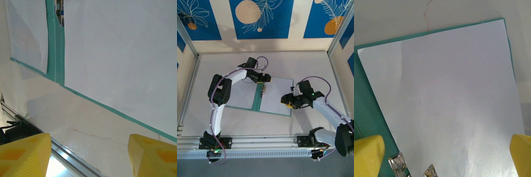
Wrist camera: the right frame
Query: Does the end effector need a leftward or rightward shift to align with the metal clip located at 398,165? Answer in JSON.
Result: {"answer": "left"}
